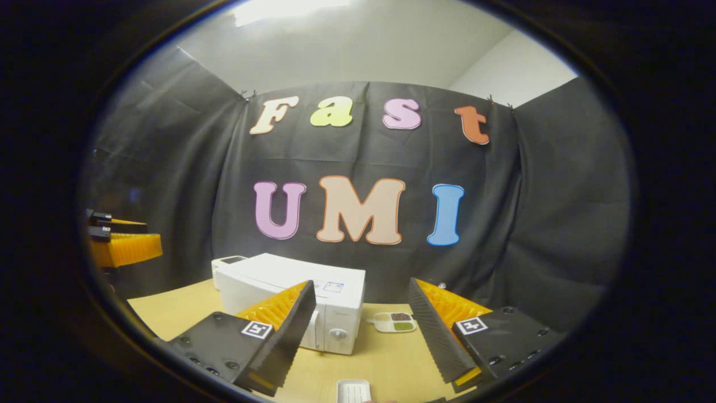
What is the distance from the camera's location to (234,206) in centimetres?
82.6

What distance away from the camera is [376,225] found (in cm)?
76.6

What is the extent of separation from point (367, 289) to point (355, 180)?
56.8 centimetres

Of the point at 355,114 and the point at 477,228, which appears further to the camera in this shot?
the point at 355,114

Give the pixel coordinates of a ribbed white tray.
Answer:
[353, 391]

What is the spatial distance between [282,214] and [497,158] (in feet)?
3.77

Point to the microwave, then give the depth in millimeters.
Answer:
(338, 315), 343 millimeters

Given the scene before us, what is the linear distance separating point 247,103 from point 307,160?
80.0cm

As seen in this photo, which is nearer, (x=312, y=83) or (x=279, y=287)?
(x=279, y=287)

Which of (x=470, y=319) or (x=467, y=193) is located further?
(x=467, y=193)

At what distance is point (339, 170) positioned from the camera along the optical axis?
2.654ft

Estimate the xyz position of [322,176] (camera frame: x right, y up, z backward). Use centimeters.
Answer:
(-16.4, 13.2, -81.3)

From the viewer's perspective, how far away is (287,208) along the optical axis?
809mm

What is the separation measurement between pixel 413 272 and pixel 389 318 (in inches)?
10.27

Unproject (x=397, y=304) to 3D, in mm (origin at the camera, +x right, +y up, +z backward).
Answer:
(188, -553, -713)

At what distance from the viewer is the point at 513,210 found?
0.66 metres

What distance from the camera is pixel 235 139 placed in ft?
2.84

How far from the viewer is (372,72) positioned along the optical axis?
159.9 cm

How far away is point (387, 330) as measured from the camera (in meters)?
0.50
